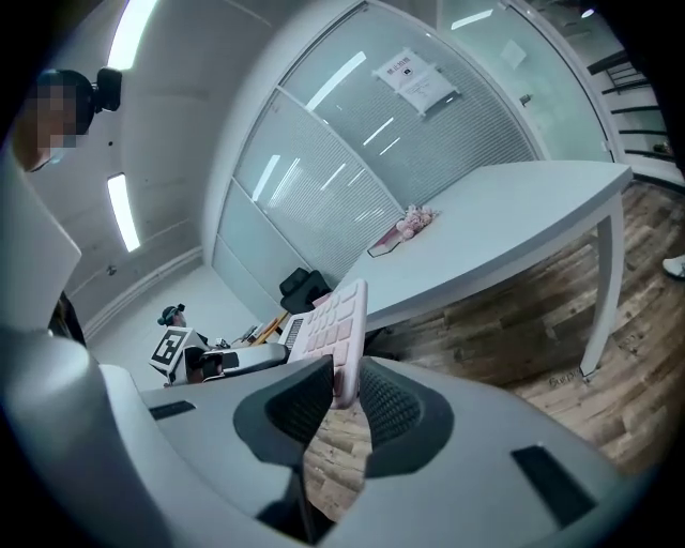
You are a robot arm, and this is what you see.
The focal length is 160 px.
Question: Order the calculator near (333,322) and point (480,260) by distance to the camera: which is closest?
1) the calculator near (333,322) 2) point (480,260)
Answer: 1

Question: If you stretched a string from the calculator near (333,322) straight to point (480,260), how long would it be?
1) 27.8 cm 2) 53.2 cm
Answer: 1

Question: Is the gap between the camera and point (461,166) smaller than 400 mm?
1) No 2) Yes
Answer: 1

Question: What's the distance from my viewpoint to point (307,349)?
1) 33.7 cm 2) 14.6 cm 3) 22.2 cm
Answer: 2

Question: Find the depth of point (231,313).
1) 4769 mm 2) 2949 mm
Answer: 2

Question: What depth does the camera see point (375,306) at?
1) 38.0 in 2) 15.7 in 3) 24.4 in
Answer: 2

